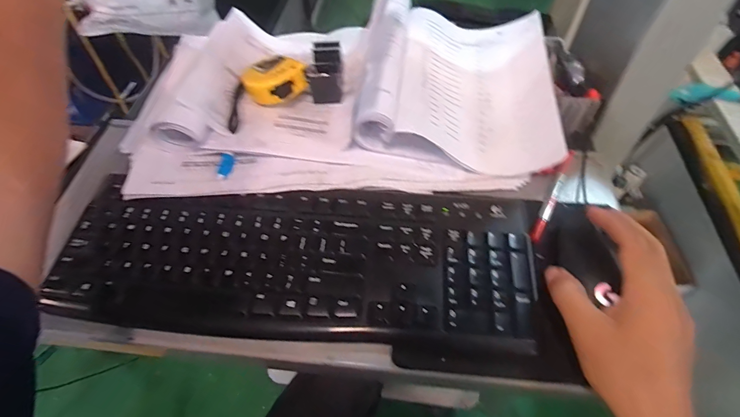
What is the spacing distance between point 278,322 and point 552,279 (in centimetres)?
23.7

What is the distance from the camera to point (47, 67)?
1.062 ft

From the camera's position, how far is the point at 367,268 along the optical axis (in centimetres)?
34.0

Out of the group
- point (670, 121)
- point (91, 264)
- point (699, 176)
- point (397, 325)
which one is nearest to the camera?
point (397, 325)

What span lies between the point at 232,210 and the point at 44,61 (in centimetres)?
19.8

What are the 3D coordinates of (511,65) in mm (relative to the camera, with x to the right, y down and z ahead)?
(189, -190, 500)

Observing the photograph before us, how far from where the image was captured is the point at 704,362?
0.98 meters

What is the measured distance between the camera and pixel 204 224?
36.7 centimetres

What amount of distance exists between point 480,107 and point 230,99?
30.2 cm

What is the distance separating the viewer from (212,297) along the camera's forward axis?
33.0cm

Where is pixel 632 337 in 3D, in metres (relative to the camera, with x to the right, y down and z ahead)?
(0.182, 0.089, 0.259)

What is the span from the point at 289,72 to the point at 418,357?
0.33 metres

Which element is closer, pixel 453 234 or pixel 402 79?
pixel 453 234

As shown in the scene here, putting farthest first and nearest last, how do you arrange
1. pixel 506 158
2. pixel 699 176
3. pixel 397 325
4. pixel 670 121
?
pixel 670 121, pixel 699 176, pixel 506 158, pixel 397 325

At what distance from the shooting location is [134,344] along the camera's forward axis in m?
0.33

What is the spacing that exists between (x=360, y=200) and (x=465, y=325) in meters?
0.15

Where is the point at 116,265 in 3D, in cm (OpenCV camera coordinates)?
(-23.6, 5.3, 34.8)

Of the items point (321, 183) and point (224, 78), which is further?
point (224, 78)

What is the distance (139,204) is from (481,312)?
34.6cm

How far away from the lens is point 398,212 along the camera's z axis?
1.205 feet

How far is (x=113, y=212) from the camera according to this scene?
376mm

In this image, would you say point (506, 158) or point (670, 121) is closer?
point (506, 158)

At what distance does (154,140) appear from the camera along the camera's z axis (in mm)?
403
